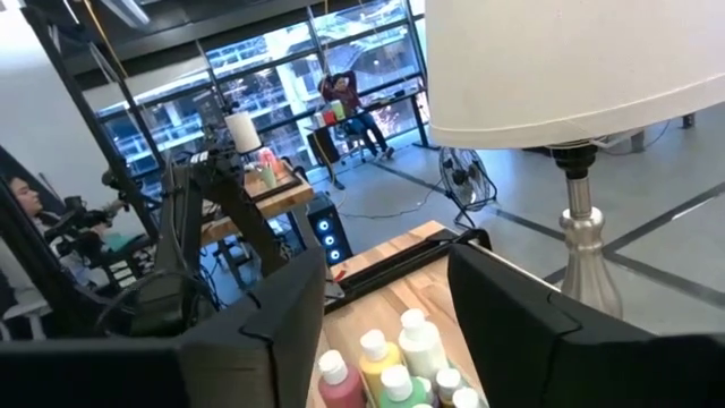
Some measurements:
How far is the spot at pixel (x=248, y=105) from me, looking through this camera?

4696 mm

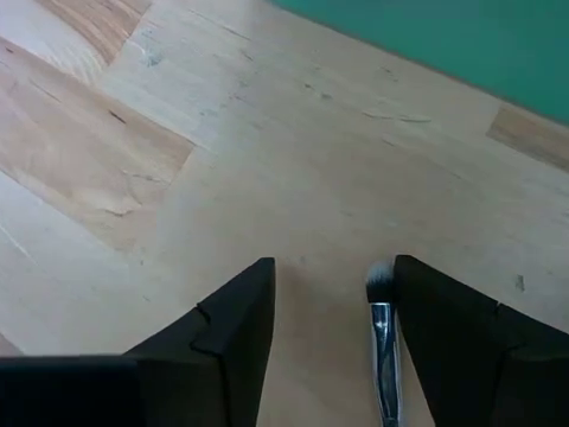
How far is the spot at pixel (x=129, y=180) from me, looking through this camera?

131 mm

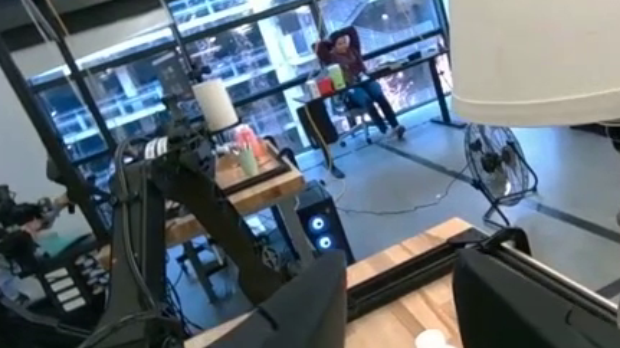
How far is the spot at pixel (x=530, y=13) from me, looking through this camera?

238 mm

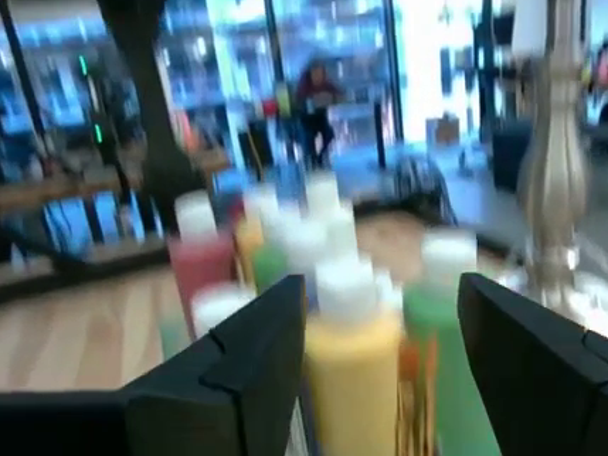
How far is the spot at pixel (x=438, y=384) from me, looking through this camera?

216 mm

